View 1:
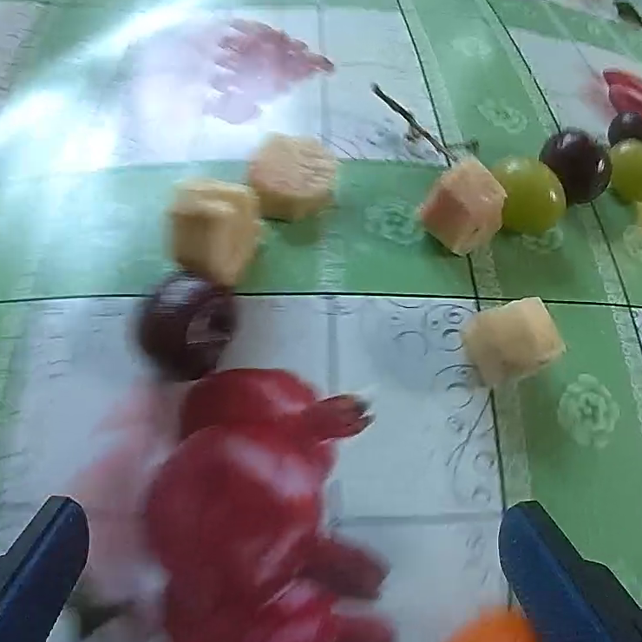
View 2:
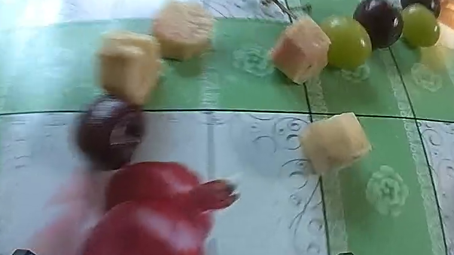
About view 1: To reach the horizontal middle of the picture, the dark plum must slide right.
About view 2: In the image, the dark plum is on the left.
